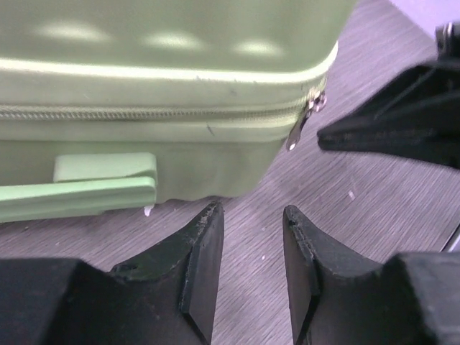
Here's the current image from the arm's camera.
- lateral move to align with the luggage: Left 4.5 centimetres
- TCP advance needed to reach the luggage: 1.6 centimetres
